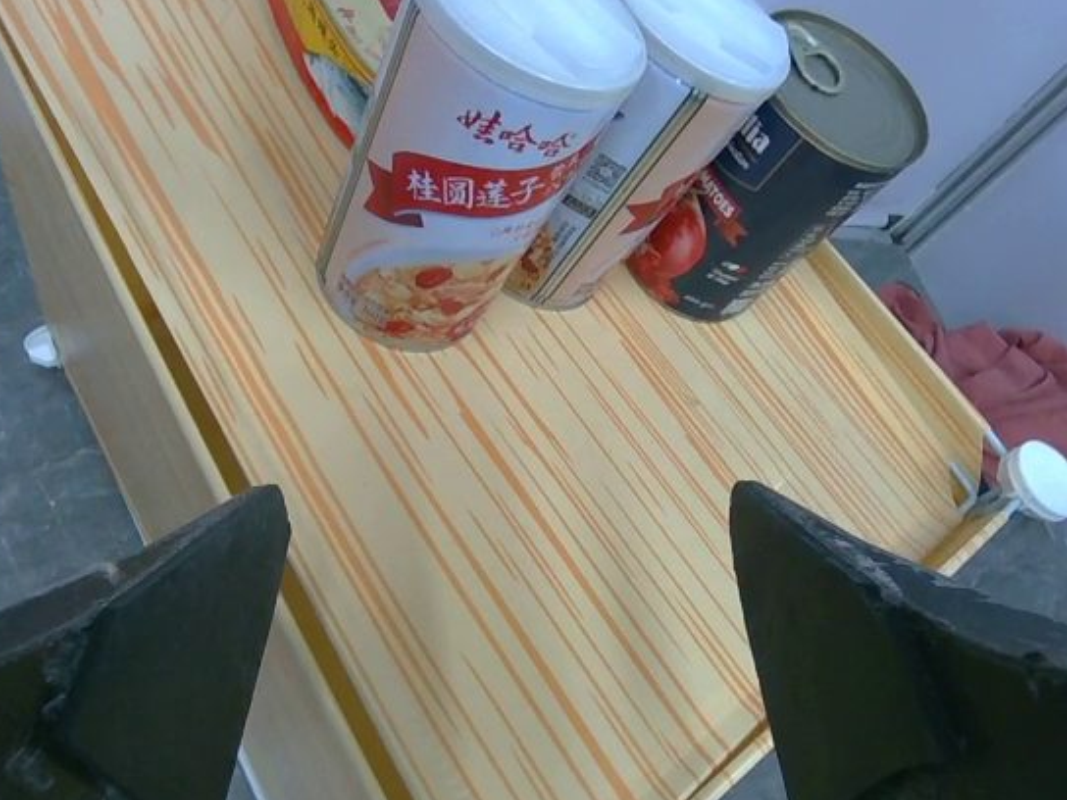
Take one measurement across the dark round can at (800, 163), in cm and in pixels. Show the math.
True size ≈ 12.3 cm
Edges: (707, 320), (871, 46)
Size in the image = √((871 − 707)² + (320 − 46)²) = 319 px
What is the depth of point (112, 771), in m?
0.084
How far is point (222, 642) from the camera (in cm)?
11.5
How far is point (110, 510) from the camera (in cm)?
50.2
